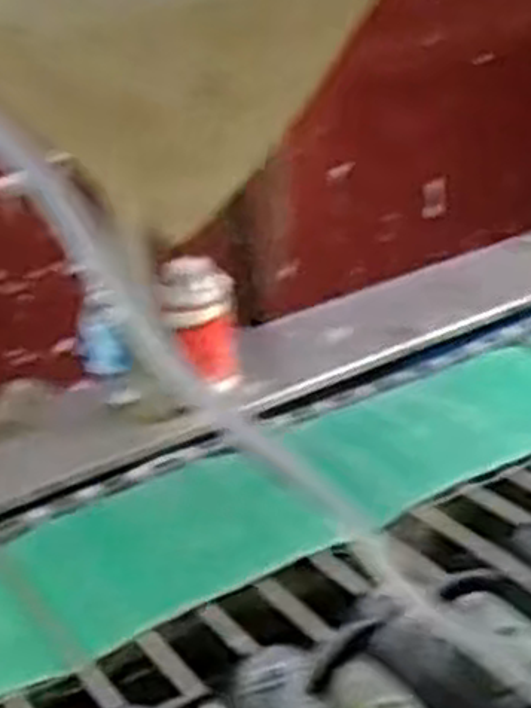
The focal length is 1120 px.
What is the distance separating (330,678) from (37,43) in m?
0.601

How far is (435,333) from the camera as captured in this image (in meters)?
1.659

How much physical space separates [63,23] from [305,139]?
2.614 m

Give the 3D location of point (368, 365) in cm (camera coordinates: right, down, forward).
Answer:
(14.4, 1.7, 156.3)

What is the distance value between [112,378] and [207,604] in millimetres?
405

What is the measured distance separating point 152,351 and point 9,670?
18.81 inches

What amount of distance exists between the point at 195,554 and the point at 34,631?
0.599 ft

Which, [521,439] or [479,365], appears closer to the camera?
[521,439]

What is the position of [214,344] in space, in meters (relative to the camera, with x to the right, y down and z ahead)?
(-0.063, -0.010, 1.458)

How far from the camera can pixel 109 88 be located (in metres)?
0.362

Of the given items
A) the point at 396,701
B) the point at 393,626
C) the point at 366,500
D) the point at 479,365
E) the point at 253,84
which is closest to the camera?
the point at 253,84

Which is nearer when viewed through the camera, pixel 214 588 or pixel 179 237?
pixel 179 237

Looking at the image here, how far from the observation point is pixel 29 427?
1459mm

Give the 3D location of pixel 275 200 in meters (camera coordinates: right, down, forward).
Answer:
(0.019, -0.246, 1.855)

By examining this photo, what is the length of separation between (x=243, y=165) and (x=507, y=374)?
1.195 meters

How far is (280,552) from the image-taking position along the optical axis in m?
1.191

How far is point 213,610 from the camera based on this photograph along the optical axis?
115.3 centimetres

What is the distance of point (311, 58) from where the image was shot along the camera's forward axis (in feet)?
1.328

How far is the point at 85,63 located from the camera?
358 mm

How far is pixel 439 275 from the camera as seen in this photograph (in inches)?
72.07

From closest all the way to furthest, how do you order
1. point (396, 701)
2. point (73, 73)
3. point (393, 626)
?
point (73, 73) → point (396, 701) → point (393, 626)

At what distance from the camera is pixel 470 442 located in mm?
1375

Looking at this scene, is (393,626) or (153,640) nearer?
(393,626)
